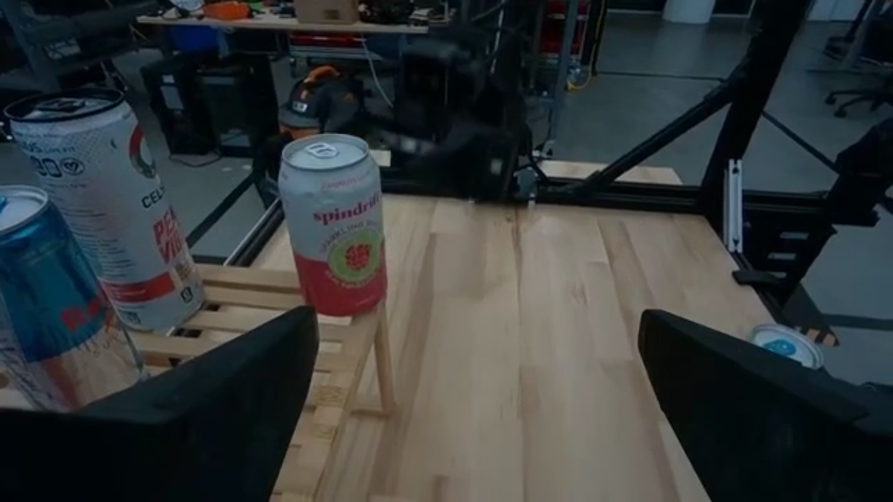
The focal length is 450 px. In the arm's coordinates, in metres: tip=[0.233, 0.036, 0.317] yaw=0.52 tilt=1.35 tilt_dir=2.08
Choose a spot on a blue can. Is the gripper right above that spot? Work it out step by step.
Blue can: at (41, 307)
Where the gripper would land: below the picture
Offset right in the picture ≈ -0.200 m
Offset up in the picture ≈ 0.080 m
Picture right, in the arm's axes = (cos(yaw), sin(yaw)) = (cos(0.52), sin(0.52)) = (0.868, 0.497)
Picture up, in the arm's axes = (-sin(yaw), cos(yaw)) = (-0.497, 0.868)
Move = offset right * picture right + offset up * picture up = -0.200 * (0.868, 0.497) + 0.080 * (-0.497, 0.868) = (-0.213, -0.030) m
Target = tip + move = (0.233, 0.036) + (-0.213, -0.030) = (0.020, 0.006) m
Length of the move = sqrt((-0.213)^2 + (-0.030)^2) = 0.215 m
Lined up (within 0.02 m)? 0.215 >= 0.02, so no
